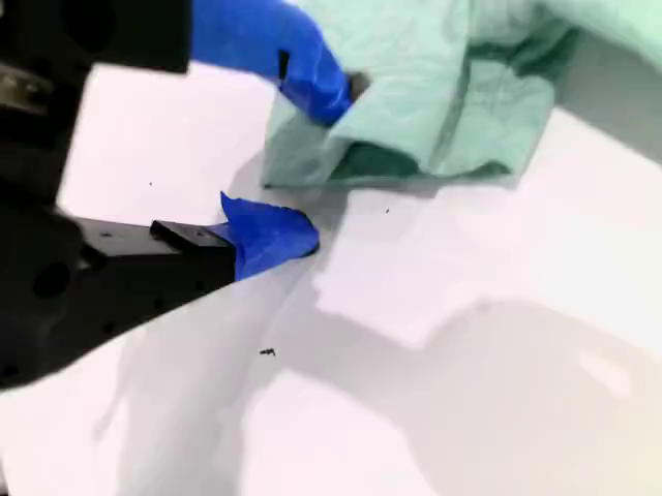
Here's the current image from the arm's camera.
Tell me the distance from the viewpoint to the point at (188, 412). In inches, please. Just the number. 6.1
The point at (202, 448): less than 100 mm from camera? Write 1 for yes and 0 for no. 0
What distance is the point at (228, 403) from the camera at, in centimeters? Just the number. 14.7
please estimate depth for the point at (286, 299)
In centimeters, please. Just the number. 14.4
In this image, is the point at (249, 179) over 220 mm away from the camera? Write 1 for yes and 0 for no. 0
